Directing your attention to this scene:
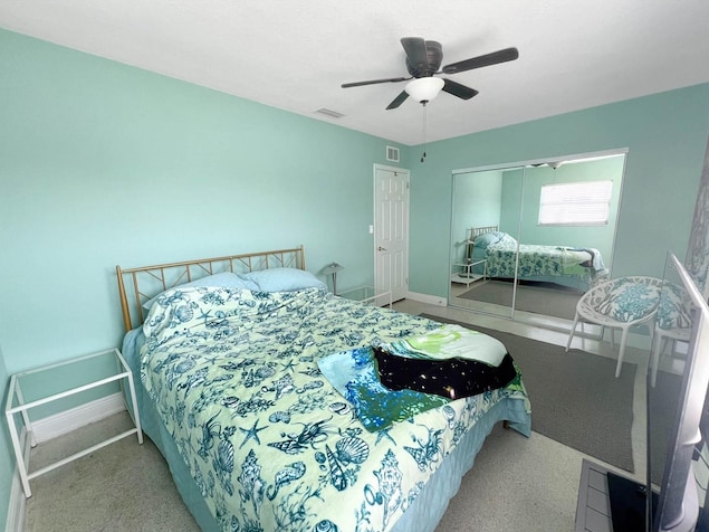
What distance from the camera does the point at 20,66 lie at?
175 centimetres

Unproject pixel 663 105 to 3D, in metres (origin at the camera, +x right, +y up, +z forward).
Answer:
(2.95, 1.53, 2.74)

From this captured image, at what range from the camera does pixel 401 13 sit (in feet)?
5.31

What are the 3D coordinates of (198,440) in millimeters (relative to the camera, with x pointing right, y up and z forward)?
(-686, -768, 1259)

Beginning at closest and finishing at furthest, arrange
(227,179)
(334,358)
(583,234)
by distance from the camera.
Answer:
1. (334,358)
2. (227,179)
3. (583,234)

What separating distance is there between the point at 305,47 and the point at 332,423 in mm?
2254

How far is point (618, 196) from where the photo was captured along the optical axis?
10.3ft

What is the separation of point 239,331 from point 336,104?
93.1 inches

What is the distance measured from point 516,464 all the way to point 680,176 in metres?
3.13

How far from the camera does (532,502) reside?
5.00 ft

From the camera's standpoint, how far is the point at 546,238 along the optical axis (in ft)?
12.5

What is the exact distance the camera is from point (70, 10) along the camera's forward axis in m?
1.57

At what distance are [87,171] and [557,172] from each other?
4693 mm

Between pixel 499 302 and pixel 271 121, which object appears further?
pixel 499 302

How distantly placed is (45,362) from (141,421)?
765 mm

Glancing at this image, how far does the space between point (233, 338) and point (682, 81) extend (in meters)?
4.29

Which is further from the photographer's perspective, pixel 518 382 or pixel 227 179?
pixel 227 179

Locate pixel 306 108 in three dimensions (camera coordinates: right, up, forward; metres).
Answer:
(-0.51, 1.66, 3.04)

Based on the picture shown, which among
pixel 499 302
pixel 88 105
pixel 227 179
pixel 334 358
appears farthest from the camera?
pixel 499 302

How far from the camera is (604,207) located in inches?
129

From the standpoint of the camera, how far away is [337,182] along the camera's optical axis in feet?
12.1

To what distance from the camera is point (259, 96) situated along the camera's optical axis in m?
2.72

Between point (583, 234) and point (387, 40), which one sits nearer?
point (387, 40)
